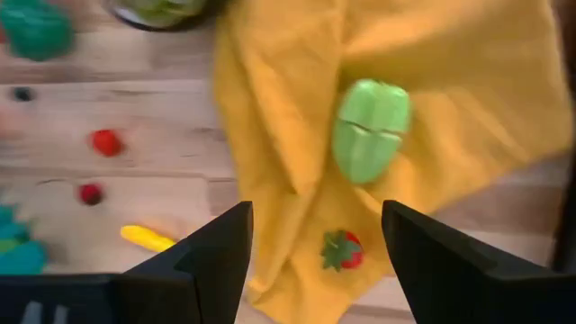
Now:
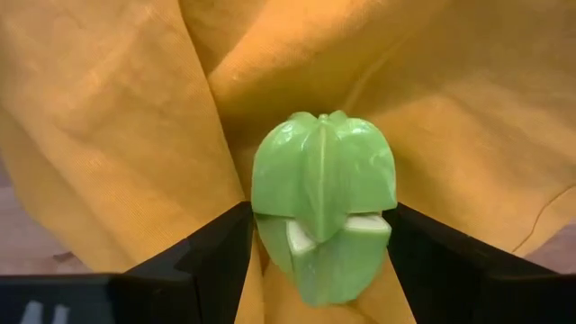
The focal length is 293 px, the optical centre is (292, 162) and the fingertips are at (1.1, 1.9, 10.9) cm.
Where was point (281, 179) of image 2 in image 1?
[356, 106]
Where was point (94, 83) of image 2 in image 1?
[290, 34]
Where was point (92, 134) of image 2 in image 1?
[272, 59]
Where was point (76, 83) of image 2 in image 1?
[282, 32]
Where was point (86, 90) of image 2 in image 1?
[283, 36]
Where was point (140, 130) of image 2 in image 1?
[300, 63]
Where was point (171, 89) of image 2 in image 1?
[325, 48]
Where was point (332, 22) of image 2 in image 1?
[403, 39]
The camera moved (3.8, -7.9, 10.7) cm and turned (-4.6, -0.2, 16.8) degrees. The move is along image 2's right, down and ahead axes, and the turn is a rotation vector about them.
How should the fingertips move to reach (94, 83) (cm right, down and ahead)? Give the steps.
Same point in image 1: (290, 34)
Lens distortion: small
Without the rotation = (290, 34) rotated by (4.6, 0.2, -16.8) degrees = (249, 12)
Disparity in x = 249 - 94 = 155 px
Pixels from centre = 249 - 292 = -43 px
Depth = (focal length · move right - pixels from centre · move ahead) / disparity = (293 · 3.8 - (-43) · 10.7) / 155 = (1113.4 - (-460.1)) / 155 = 1573.5 / 155 = 10.2 cm
Right of the camera ≈ -7.1 cm
Down from the camera ≈ -2.8 cm
From the fingertips = (right, down, depth) - fingertips = (-7.1, -2.8, 10.2) - (1.1, 1.9, 10.9) = (-8.2, -4.7, -0.7) cm
Between the fingers? no
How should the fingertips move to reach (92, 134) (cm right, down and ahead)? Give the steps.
Same point in image 1: (272, 59)
Lens distortion: small
Without the rotation = (272, 59) rotated by (4.6, 0.2, -16.8) degrees = (239, 43)
Disparity in x = 239 - 92 = 147 px
Pixels from centre = 239 - 292 = -53 px
Depth = (focal length · move right - pixels from centre · move ahead) / disparity = (293 · 3.8 - (-53) · 10.7) / 147 = (1113.4 - (-567.1)) / 147 = 1680.5 / 147 = 11.4 cm
Right of the camera = (x - centre x) · depth / focal length = (92 - 292) · 11.4 / 293 = -7.8 cm
Down from the camera = (y - centre y) · depth / focal length = (134 - 162) · 11.4 / 293 = -1.1 cm
From the fingertips = (right, down, depth) - fingertips = (-7.8, -1.1, 11.4) - (1.1, 1.9, 10.9) = (-8.9, -3.0, 0.5) cm
Between the fingers? no
